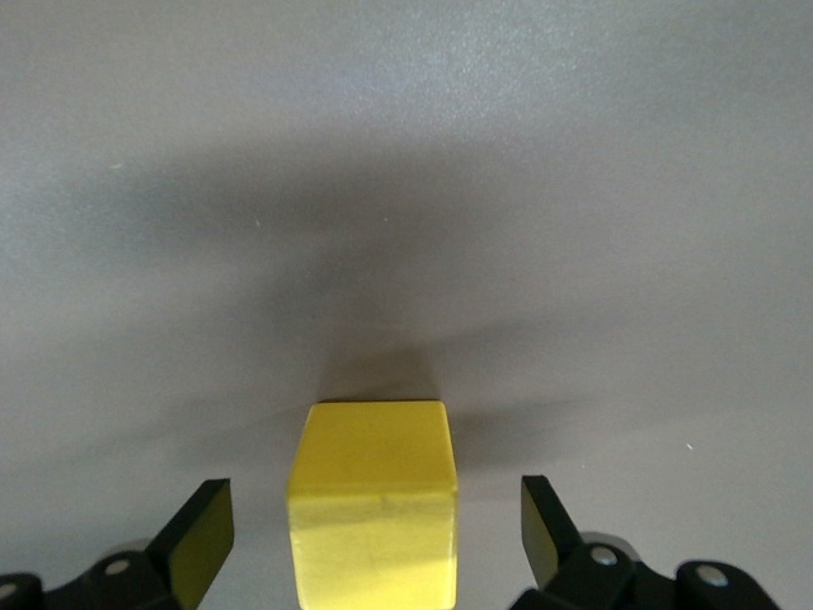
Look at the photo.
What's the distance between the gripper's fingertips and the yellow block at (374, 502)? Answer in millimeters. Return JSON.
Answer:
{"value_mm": 26}
